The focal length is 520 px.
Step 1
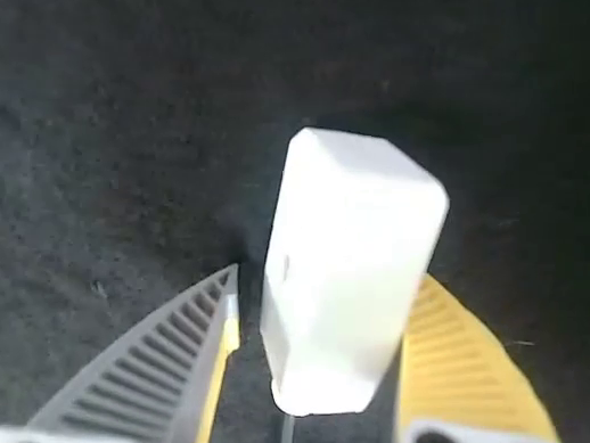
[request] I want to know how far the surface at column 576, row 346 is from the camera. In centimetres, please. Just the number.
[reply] 13.2
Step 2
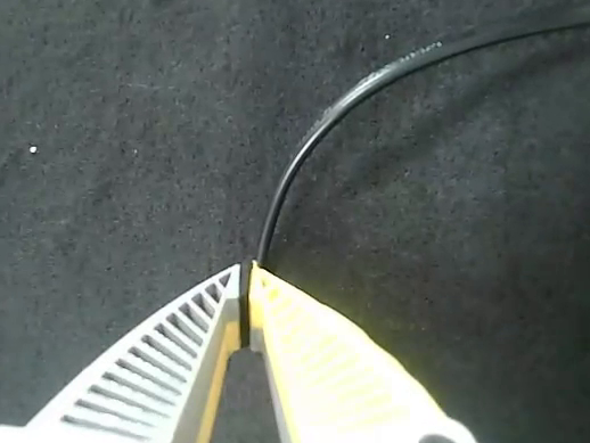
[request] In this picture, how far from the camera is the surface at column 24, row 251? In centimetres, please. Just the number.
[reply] 15.7
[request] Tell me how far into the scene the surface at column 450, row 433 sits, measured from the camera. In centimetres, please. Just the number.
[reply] 7.7
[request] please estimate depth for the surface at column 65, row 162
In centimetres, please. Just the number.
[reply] 15.4
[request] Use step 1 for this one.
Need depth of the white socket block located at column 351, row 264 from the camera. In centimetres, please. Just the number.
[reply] 8.5
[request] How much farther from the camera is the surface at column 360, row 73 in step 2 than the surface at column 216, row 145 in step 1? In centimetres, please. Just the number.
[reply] 2.5
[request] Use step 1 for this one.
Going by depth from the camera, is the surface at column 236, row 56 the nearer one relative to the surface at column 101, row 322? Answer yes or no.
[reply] yes
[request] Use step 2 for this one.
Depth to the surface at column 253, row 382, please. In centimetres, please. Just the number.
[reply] 13.8
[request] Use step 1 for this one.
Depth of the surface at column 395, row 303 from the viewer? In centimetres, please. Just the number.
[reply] 9.1
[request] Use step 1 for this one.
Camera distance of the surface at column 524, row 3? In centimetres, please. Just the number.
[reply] 9.6
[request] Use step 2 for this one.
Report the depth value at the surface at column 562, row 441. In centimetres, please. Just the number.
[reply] 12.1
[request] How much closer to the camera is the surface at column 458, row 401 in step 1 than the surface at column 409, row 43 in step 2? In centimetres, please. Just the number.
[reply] 4.5
